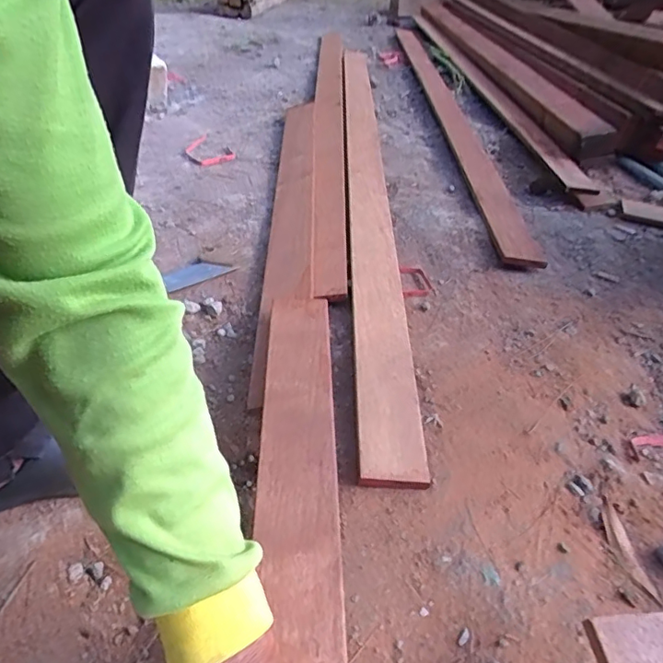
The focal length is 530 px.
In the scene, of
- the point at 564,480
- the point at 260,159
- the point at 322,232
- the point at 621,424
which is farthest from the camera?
the point at 260,159

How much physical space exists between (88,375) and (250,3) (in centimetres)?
236.8

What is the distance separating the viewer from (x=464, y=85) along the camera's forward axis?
1.542 metres

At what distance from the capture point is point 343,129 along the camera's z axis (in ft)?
3.697

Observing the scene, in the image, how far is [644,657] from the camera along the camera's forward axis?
31.5cm

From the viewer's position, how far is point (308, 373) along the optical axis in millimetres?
530

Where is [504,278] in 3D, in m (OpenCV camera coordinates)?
(0.249, -0.076, 0.770)

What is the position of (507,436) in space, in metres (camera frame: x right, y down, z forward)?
(0.178, 0.105, 0.539)

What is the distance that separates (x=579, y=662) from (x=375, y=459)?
0.211m

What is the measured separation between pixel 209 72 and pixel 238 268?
1002mm

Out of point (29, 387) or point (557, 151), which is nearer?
point (29, 387)

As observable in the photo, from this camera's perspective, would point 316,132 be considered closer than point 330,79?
Yes

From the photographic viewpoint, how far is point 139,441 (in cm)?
26.8

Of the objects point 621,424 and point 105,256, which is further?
point 621,424

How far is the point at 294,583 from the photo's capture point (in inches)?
14.35

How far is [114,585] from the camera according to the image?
41.4cm

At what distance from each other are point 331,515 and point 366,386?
180mm

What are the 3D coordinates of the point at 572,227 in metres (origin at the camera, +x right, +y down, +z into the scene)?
(0.410, -0.176, 0.909)

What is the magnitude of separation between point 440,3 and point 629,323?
2359mm

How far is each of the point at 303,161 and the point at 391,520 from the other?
708 millimetres

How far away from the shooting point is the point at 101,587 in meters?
0.413

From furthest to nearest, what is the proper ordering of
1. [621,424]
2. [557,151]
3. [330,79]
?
[330,79], [557,151], [621,424]

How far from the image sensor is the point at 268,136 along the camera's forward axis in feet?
3.742
